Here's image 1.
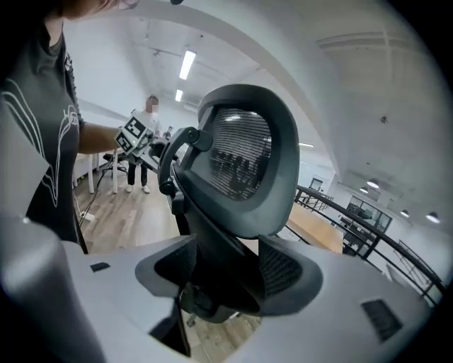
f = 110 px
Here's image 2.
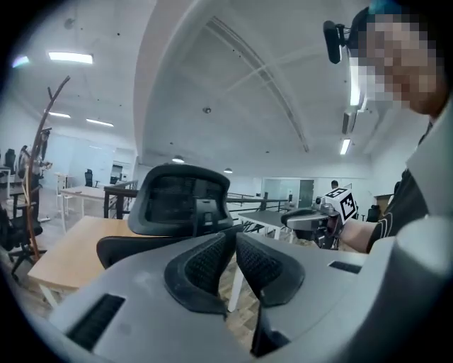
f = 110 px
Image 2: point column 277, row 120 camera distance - 279.4 centimeters
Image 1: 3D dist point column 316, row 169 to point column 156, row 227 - 701.9 centimeters
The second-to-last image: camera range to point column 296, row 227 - 84.7 centimeters
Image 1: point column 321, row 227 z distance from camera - 88.9 centimeters
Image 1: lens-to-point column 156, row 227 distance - 119.4 centimeters
